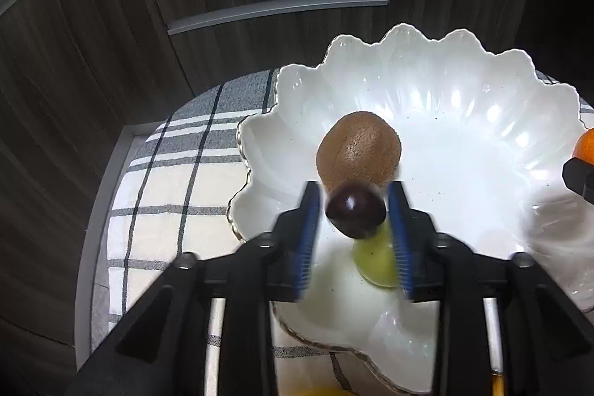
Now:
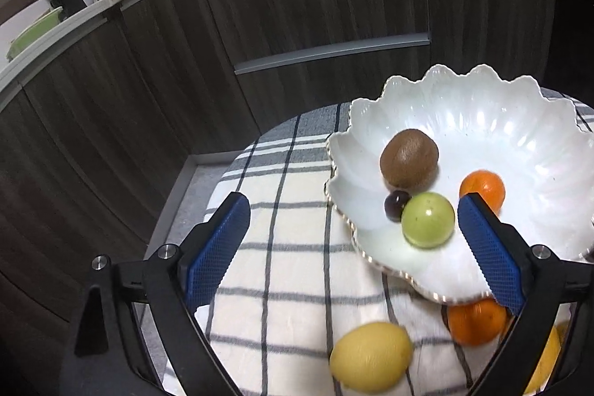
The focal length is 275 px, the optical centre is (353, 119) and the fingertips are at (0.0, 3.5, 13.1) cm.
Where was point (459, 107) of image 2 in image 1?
[427, 81]
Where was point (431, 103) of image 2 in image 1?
[391, 74]
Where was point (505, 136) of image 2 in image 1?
[488, 124]
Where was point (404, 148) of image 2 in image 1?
[351, 142]
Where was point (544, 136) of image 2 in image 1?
[538, 128]
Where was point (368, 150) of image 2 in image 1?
[302, 137]
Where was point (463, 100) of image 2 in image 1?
[433, 72]
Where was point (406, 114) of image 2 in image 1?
[357, 88]
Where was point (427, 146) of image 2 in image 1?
[385, 139]
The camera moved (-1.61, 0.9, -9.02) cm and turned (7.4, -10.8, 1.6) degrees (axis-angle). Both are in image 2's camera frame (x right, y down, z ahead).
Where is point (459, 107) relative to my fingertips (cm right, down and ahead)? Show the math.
In image 1: (427, 81)
Lens distortion: too large to triangulate
Estimated depth ~ 33.7 cm
Right of the camera ~ 13.7 cm
Down from the camera ~ -1.6 cm
From the fingertips = (right, down, depth) - fingertips = (13.7, -1.6, 33.7) - (0.0, 3.5, 13.1) = (13.7, -5.1, 20.6) cm
Between the fingers? no
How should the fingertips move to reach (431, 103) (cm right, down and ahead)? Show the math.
In image 1: (391, 74)
Lens distortion: too large to triangulate
Estimated depth ~ 34.1 cm
Right of the camera ~ 10.0 cm
Down from the camera ~ -2.1 cm
From the fingertips = (right, down, depth) - fingertips = (10.0, -2.1, 34.1) - (0.0, 3.5, 13.1) = (10.0, -5.6, 21.0) cm
Between the fingers? no
